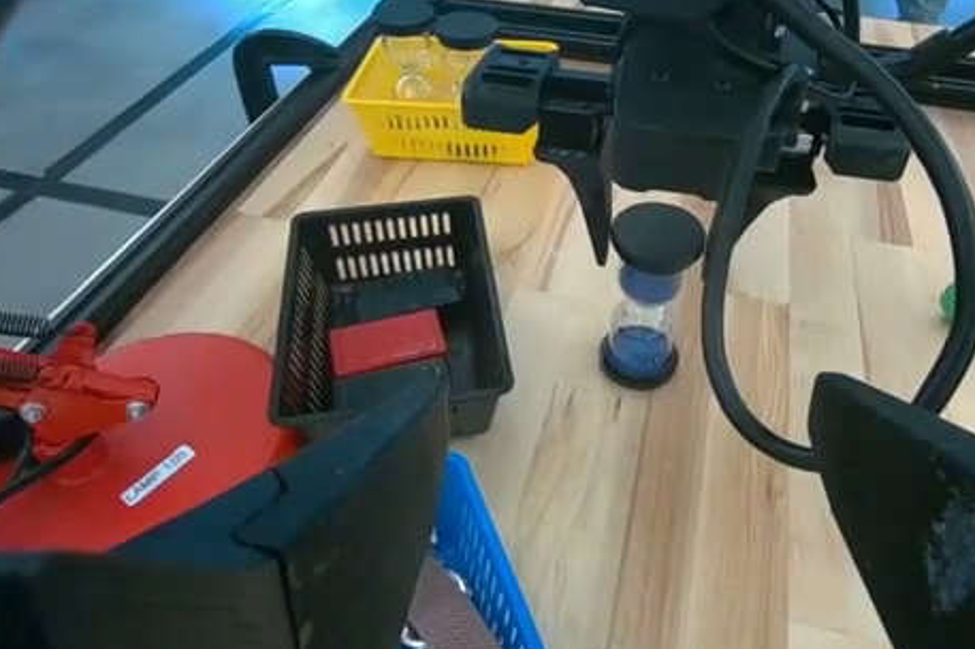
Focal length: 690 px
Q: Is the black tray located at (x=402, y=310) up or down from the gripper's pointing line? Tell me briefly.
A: It's down.
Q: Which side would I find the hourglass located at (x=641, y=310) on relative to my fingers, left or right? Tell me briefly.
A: Going by the photo, right.
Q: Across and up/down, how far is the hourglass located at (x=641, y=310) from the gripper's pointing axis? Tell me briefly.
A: You'd move 0.9in right and 3.1in down.
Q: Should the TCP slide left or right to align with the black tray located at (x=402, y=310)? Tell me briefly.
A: It's left for the black tray located at (x=402, y=310).
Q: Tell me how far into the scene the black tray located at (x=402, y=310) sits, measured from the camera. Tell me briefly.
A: Its depth is about 16.2in.
